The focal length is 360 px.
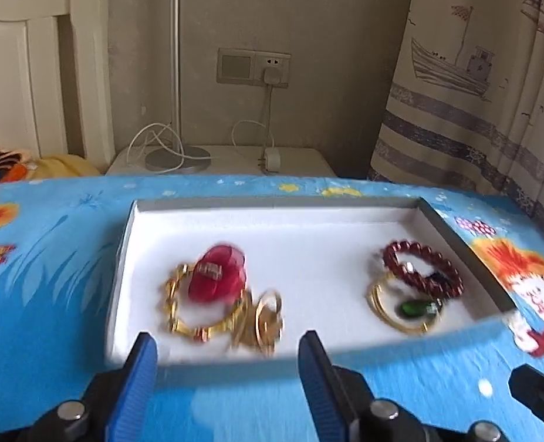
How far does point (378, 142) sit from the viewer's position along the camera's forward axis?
717 mm

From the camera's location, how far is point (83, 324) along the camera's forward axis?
0.21 m

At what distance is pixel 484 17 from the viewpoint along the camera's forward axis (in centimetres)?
50.1

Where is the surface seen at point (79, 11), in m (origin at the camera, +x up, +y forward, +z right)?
(0.473, 0.612, -0.398)

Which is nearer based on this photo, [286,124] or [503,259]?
[503,259]

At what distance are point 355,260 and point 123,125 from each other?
744mm

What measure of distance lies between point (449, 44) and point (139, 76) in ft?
2.23

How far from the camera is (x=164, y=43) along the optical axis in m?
0.75

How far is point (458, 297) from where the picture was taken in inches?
10.82

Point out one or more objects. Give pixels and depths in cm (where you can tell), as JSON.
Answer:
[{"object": "red ornament", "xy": [218, 270], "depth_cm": 23.6}, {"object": "shallow white tray", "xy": [352, 224], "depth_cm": 35.3}, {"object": "gold bangle", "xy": [396, 310]}, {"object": "ship-print curtain", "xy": [482, 41], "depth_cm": 52.6}, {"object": "red bead bracelet", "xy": [423, 265]}]

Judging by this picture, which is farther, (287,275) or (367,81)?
(367,81)

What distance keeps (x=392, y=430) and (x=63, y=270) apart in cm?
26.7

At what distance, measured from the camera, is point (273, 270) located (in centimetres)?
28.3

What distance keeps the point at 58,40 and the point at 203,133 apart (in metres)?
0.44

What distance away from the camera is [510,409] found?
0.19m

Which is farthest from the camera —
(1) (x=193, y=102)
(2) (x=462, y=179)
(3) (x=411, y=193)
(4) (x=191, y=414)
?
(1) (x=193, y=102)

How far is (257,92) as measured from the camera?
0.85 m

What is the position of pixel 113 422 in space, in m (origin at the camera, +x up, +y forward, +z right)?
(-0.045, 0.066, -0.034)
